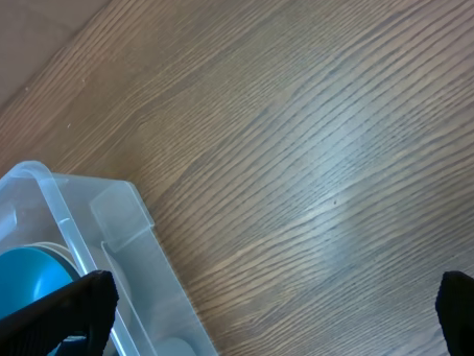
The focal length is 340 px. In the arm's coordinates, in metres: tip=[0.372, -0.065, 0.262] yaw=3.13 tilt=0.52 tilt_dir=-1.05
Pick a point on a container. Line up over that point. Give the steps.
Container: pixel (14, 220)
Going straight down, the gripper lands at: (345, 203)
Error right in the picture ~ -0.345 m
Error up in the picture ~ -0.021 m
Picture right, in the arm's axes = (cos(yaw), sin(yaw)) = (cos(3.13), sin(3.13)) = (-1.000, 0.012)
Picture up, in the arm's axes = (-sin(yaw), cos(yaw)) = (-0.012, -1.000)
Move = error right * picture right + error up * picture up = -0.345 * (-1.000, 0.012) + (-0.021) * (-0.012, -1.000) = (0.345, 0.017) m
New position = tip + move = (0.372, -0.065) + (0.345, 0.017) = (0.717, -0.048) m
Distance to move = sqrt(0.345**2 + 0.017**2) = 0.345 m
Lined up already (within 0.02 m)? 0.345 >= 0.02, so no
